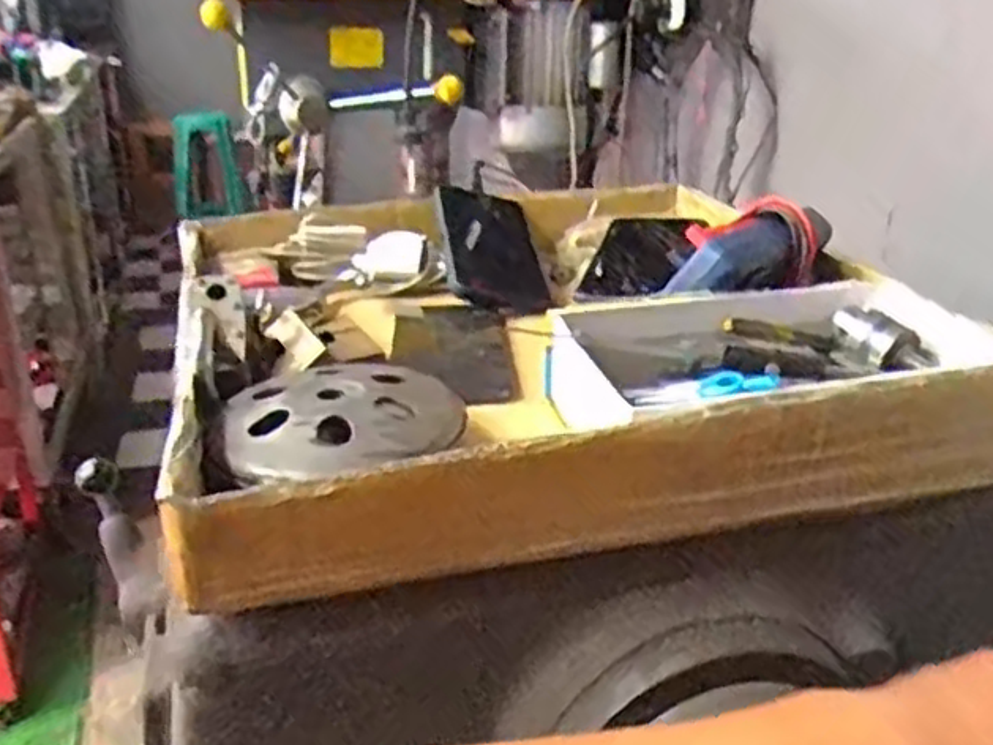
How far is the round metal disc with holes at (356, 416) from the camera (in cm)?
50.5
